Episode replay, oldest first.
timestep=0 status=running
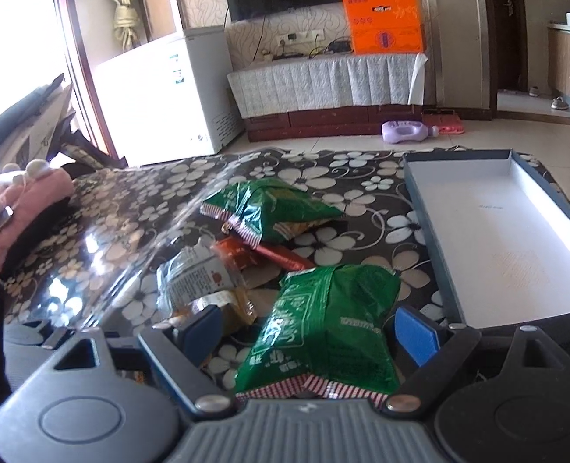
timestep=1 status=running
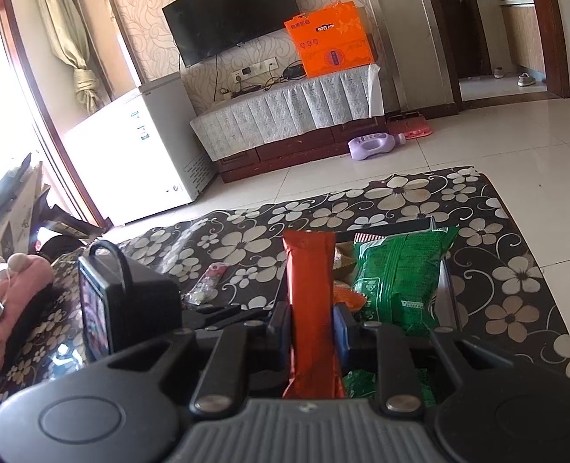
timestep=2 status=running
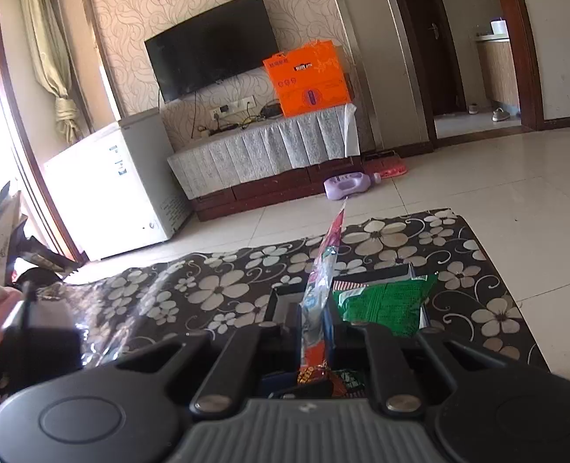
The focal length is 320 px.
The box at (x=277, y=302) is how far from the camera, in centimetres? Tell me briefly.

Close to 39 cm.

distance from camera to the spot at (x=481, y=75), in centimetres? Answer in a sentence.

It's about 269 cm away.

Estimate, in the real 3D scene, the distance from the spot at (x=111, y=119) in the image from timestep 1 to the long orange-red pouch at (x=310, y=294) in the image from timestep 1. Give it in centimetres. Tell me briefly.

215 cm or so.

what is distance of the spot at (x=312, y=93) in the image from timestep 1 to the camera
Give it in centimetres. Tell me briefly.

170 cm or so.

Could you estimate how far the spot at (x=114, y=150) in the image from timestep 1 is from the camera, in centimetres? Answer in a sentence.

It's roughly 193 cm from the lens.

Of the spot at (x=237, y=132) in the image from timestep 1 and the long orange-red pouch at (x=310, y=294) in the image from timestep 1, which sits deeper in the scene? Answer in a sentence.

The spot at (x=237, y=132) in the image from timestep 1 is deeper.

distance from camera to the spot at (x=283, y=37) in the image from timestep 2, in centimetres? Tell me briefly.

Depth: 189 cm.

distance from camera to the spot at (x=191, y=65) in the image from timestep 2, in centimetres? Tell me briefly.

Maybe 199 cm.

